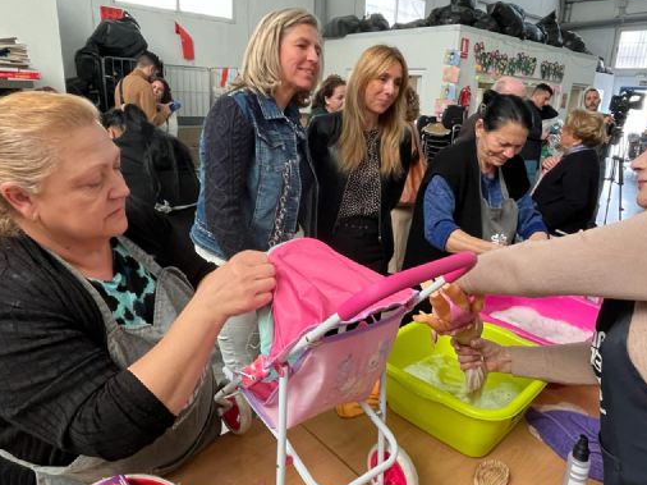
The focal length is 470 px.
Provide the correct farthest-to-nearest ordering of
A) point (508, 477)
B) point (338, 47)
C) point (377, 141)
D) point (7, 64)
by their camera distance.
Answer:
point (338, 47), point (7, 64), point (377, 141), point (508, 477)

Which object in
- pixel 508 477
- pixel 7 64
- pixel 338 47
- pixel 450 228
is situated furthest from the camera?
pixel 338 47

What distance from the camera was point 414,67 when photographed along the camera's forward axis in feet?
23.0

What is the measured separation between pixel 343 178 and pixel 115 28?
15.4 feet

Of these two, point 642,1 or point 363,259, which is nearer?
point 363,259

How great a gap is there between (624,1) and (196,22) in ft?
34.8

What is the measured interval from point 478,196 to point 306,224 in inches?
30.4

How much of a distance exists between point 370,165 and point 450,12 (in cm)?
559

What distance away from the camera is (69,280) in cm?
92

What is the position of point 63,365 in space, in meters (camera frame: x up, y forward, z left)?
(-0.20, 0.82, 0.43)

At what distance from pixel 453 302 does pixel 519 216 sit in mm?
1303

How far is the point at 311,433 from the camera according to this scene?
1189mm

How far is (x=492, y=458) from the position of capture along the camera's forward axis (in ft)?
3.58

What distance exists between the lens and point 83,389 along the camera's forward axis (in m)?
0.81

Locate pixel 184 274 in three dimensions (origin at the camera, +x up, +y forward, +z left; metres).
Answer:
(-0.08, 1.28, 0.37)

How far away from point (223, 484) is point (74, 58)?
6138 millimetres

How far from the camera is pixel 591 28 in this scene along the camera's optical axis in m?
11.7

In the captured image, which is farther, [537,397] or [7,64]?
[7,64]

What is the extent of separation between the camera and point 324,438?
3.84 feet

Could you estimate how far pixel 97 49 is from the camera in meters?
5.56

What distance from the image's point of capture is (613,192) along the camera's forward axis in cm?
900

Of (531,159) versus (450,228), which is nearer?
(450,228)

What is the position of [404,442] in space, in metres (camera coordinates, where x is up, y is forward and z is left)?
(-0.49, 1.15, -0.20)
